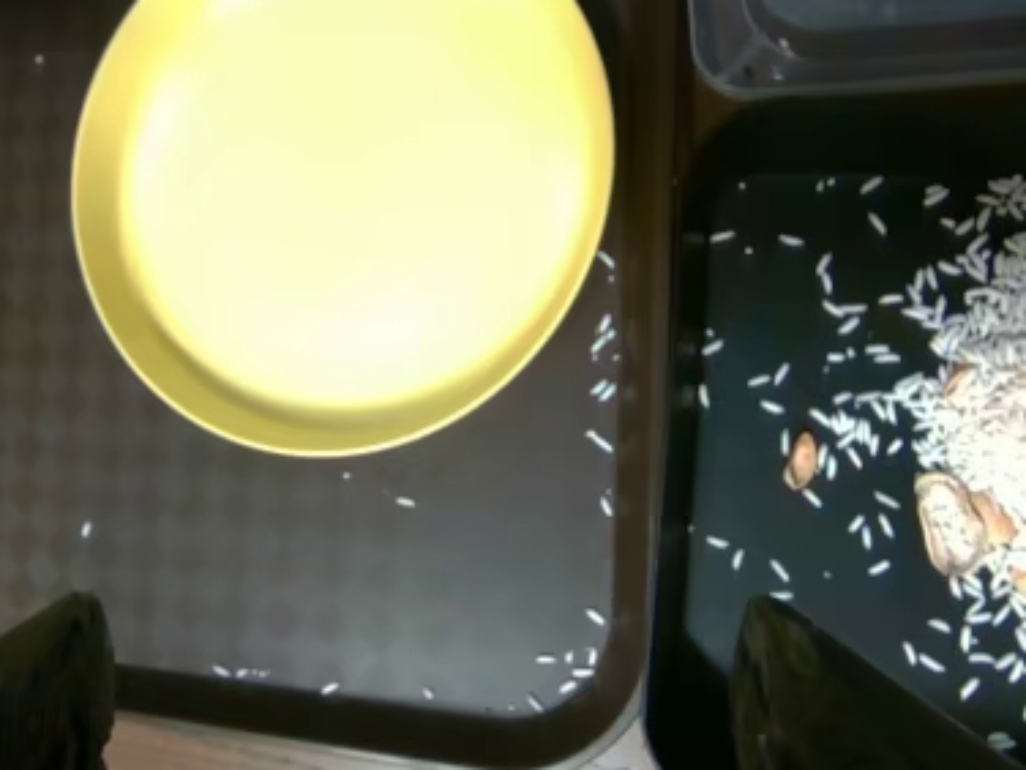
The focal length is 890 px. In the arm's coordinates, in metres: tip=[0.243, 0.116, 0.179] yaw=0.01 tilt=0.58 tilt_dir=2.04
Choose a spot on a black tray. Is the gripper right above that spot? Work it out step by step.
Black tray: at (271, 580)
Going straight down, the gripper lands at: (583, 514)
Error right in the picture ≈ -0.104 m
Error up in the picture ≈ -0.026 m
Picture right, in the arm's axes = (cos(yaw), sin(yaw)) = (cos(0.01), sin(0.01)) = (1.000, 0.010)
Picture up, in the arm's axes = (-sin(yaw), cos(yaw)) = (-0.010, 1.000)
Move = error right × picture right + error up × picture up = -0.104 × (1.000, 0.010) + (-0.026) × (-0.010, 1.000) = (-0.104, -0.027) m
New position = tip + move = (0.243, 0.116) + (-0.104, -0.027) = (0.139, 0.089) m
Distance to move = √((-0.104)² + (-0.027)²) = 0.107 m
Lined up (within 0.02 m)? 0.107 ≥ 0.02, so no
